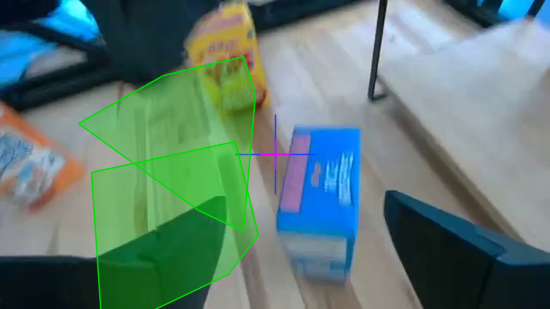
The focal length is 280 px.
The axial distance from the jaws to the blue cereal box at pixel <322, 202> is 38 millimetres.
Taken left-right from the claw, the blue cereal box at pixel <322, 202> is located 13 millimetres right.
